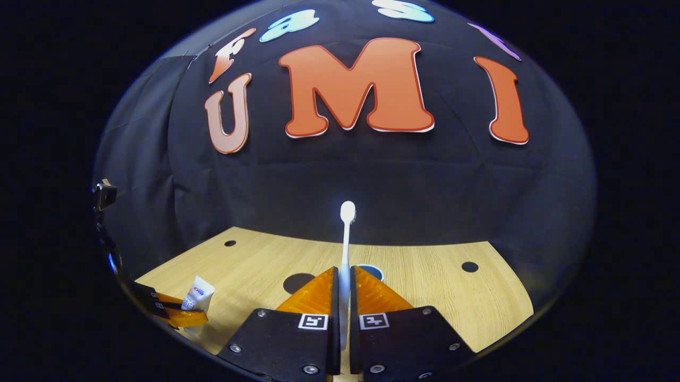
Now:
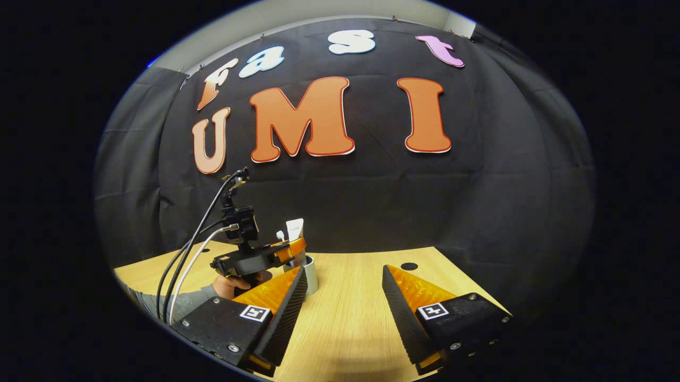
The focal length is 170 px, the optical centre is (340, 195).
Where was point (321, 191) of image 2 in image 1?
[385, 177]
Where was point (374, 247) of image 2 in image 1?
[432, 240]
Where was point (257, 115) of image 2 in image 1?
[292, 78]
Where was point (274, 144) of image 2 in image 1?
[320, 113]
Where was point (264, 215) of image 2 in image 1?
[304, 202]
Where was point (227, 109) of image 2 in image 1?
[247, 75]
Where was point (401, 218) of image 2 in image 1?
[469, 214]
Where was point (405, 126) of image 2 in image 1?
[488, 109]
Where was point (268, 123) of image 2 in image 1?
[309, 86]
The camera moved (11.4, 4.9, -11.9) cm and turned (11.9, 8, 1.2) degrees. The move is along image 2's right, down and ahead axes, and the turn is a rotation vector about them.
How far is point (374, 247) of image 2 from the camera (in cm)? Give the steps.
Match in image 1: (432, 240)
Lens distortion: too large to triangulate
Estimated depth ≈ 56.8 cm
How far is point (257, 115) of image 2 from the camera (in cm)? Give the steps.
Match in image 1: (292, 78)
Lens distortion: too large to triangulate
Estimated depth ≈ 49.4 cm
